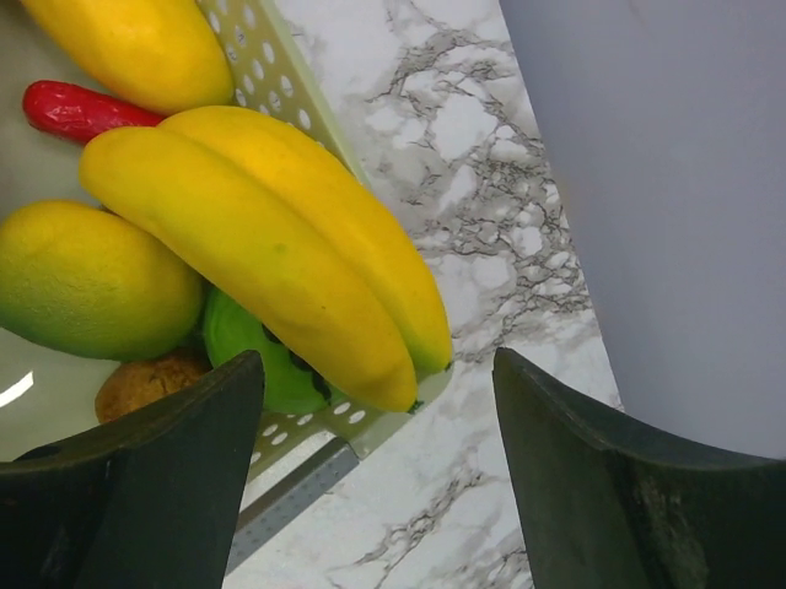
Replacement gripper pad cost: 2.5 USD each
In the direction the gripper is pointing, how far off is the basket at (x=281, y=74)? Answer in centimetres. About 11.6 cm.
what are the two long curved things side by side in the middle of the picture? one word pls Bananas
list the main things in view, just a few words bananas, other yellow fruit, red pepper-like item, green striped item, brown item, basket, gripper fingers, marbled surface
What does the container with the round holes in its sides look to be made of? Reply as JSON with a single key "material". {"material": "plastic"}
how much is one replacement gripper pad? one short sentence One replacement gripper pad costs 2.5 USD.
